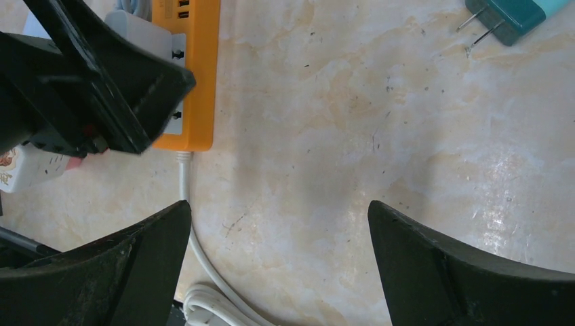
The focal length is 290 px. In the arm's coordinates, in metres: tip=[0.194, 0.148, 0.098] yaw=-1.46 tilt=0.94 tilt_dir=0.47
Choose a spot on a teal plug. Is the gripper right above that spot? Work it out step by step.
Teal plug: at (512, 17)
Spot straight below the gripper: (330, 190)
Gap right in the picture ≈ 0.109 m
Gap up in the picture ≈ 0.100 m
Picture right, in the arm's axes = (cos(yaw), sin(yaw)) = (cos(-1.46), sin(-1.46)) = (0.111, -0.994)
Picture up, in the arm's axes = (-sin(yaw), cos(yaw)) = (0.994, 0.111)
Move = gap right × picture right + gap up × picture up = 0.109 × (0.111, -0.994) + 0.100 × (0.994, 0.111) = (0.111, -0.097) m
Goal = tip + move = (0.194, 0.148) + (0.111, -0.097) = (0.305, 0.051) m
Length of the move = √(0.111² + (-0.097)²) = 0.147 m
Lined up (within 0.02 m)? 0.147 ≥ 0.02, so no
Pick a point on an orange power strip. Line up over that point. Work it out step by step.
Orange power strip: at (188, 17)
Spot straight below the gripper: (330, 190)
Gap right in the picture ≈ -0.108 m
Gap up in the picture ≈ 0.139 m
Picture right, in the arm's axes = (cos(yaw), sin(yaw)) = (cos(-1.46), sin(-1.46)) = (0.111, -0.994)
Picture up, in the arm's axes = (-sin(yaw), cos(yaw)) = (0.994, 0.111)
Move = gap right × picture right + gap up × picture up = -0.108 × (0.111, -0.994) + 0.139 × (0.994, 0.111) = (0.126, 0.123) m
Goal = tip + move = (0.194, 0.148) + (0.126, 0.123) = (0.320, 0.271) m
Length of the move = √(0.126² + 0.123²) = 0.176 m
Lined up before the move (within 0.02 m)? 0.176 ≥ 0.02, so no
